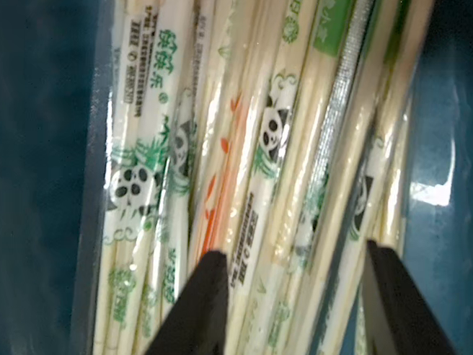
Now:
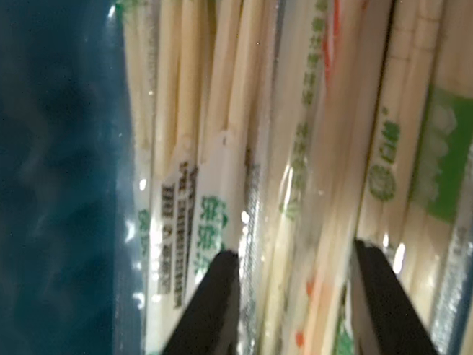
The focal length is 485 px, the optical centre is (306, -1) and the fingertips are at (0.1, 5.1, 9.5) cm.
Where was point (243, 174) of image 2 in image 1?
[192, 19]
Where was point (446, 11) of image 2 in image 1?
out of view
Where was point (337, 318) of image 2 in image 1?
[254, 134]
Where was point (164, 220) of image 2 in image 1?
[131, 47]
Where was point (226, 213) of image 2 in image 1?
[176, 43]
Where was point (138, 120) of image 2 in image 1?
out of view
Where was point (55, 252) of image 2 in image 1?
[49, 74]
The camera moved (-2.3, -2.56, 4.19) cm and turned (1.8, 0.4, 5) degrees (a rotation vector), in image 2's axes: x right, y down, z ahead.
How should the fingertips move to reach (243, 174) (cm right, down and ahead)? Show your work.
Match in image 1: (192, 19)
Lens distortion: small, but non-square pixels can throw off triangulation
Estimated depth ≈ 12.2 cm
Right of the camera ≈ -1.6 cm
Down from the camera ≈ 4.1 cm
Offset = (right, down, depth) − fingertips = (-1.6, 4.1, 12.2) − (0.1, 5.1, 9.5) = (-1.7, -1.0, 2.7) cm
Between the fingers? no
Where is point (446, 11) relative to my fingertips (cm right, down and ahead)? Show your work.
Match in image 1: out of view, so can't triangulate
Estimated depth ≈ 10.4 cm
Right of the camera = (x − centre x) × depth / focal length = (446 − 306) × 10.4 / 485 = 3.0 cm
Down from the camera = (y − centre y) × depth / focal length = (11 − (-1)) × 10.4 / 485 = 0.3 cm
Offset = (right, down, depth) − fingertips = (3.0, 0.3, 10.4) − (0.1, 5.1, 9.5) = (2.9, -4.8, 0.9) cm
Between the fingers? no
